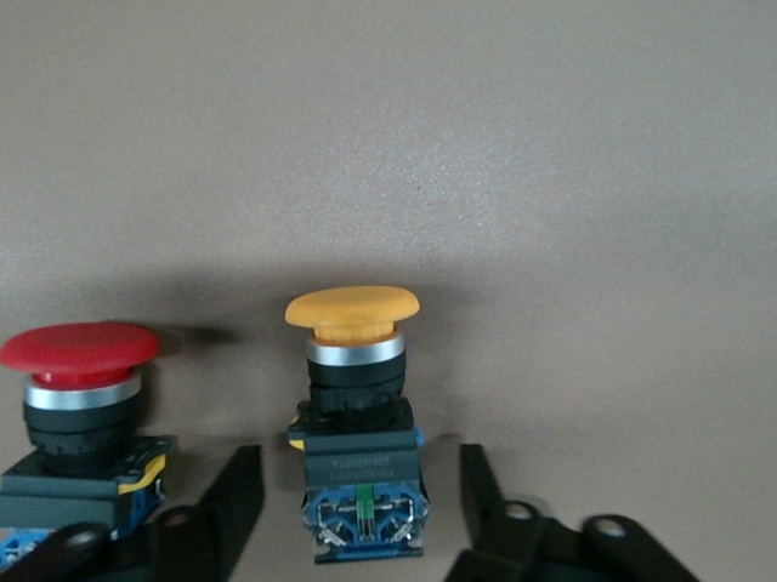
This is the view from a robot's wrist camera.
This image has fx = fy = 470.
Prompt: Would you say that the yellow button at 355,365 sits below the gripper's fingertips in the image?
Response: No

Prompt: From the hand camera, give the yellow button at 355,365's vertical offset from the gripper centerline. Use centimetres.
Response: Up: 4.0 centimeters

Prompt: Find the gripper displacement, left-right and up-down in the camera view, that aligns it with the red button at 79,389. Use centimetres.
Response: Left: 7.9 centimeters / up: 3.5 centimeters

